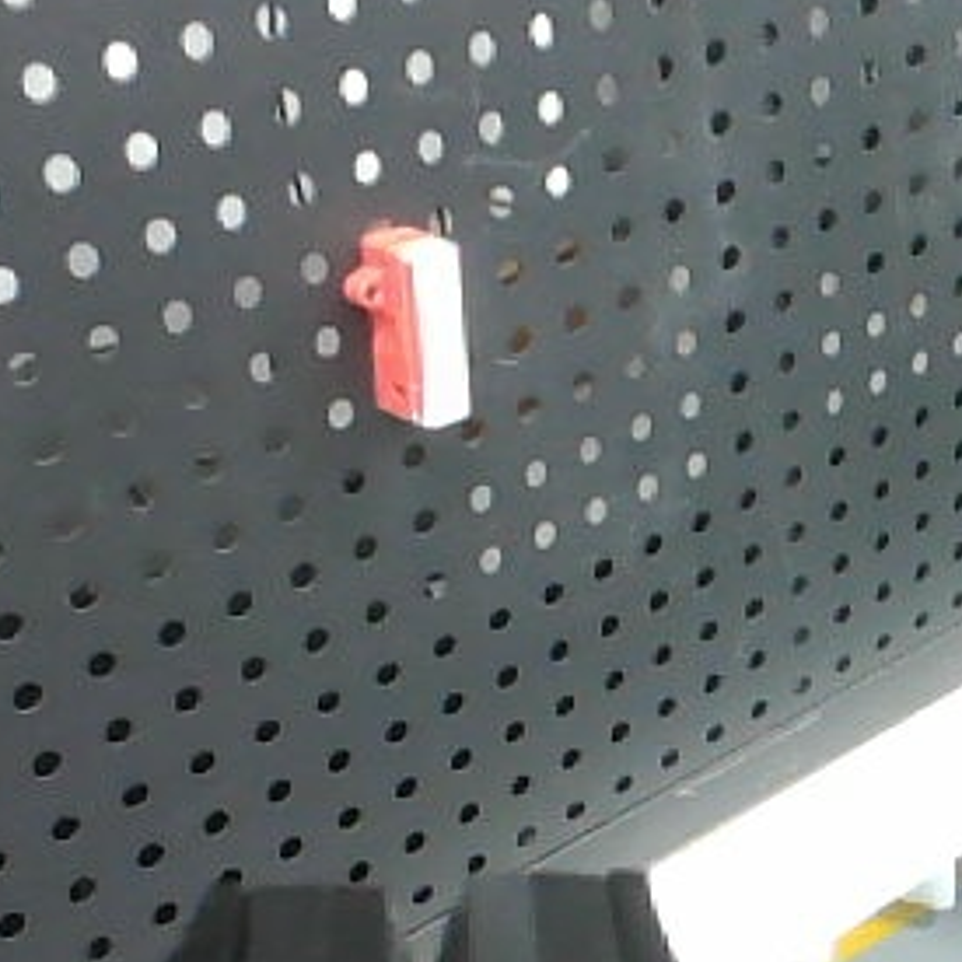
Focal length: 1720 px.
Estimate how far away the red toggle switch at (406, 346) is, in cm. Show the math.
Actual span ≈ 4.0 cm
Endpoints: (396, 224), (414, 426)
Apparent span = √((414 − 396)² + (426 − 224)²) = 203 px
Distance = focal length × actual span ÷ apparent span = 1720 × 4.0 ÷ 203 = 33.9 cm
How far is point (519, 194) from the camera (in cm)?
37.2
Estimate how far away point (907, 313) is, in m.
0.454
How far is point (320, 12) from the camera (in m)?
0.332
